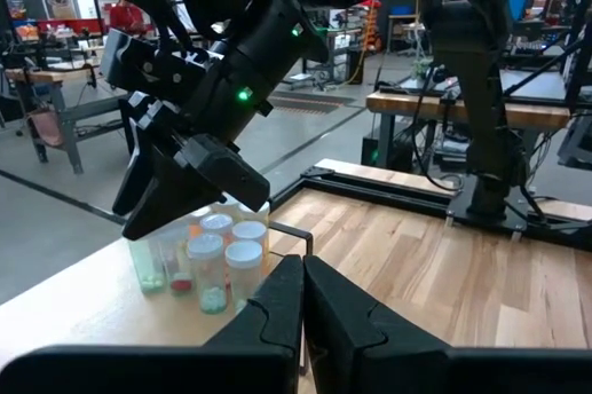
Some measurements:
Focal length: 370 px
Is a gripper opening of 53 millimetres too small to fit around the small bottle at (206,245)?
No.
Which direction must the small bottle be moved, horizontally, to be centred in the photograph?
right
